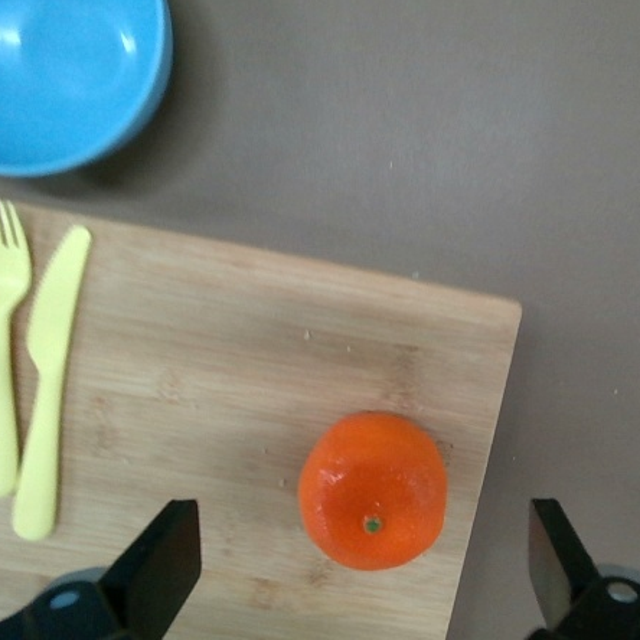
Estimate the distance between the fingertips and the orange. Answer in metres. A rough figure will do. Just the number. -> 0.10
